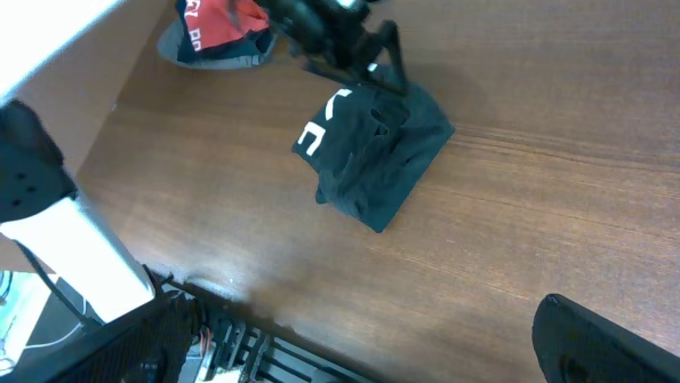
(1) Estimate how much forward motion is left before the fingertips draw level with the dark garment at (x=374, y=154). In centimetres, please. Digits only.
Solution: 40.4
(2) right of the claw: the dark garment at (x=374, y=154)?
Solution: yes
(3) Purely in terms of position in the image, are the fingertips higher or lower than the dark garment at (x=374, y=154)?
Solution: lower
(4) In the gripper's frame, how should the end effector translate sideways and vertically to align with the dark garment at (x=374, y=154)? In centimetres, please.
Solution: right 1.3 / down 11.4
